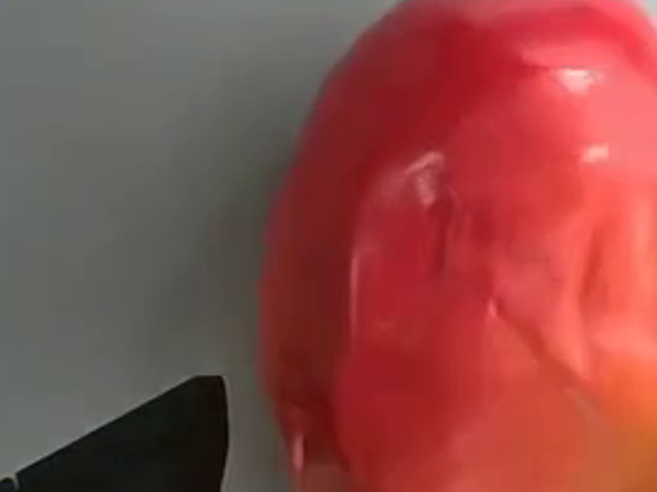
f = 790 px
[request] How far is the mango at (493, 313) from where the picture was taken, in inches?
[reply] The mango at (493, 313) lies at roughly 3.2 in from the camera.
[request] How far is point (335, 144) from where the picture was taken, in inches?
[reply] Point (335, 144) lies at roughly 3.6 in from the camera.
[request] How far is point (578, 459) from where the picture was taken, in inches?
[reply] Point (578, 459) lies at roughly 3.3 in from the camera.
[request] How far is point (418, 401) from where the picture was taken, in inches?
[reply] Point (418, 401) lies at roughly 3.3 in from the camera.
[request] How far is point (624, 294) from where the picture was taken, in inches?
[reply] Point (624, 294) lies at roughly 3.3 in from the camera.
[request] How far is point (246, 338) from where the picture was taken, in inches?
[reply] Point (246, 338) lies at roughly 4.9 in from the camera.
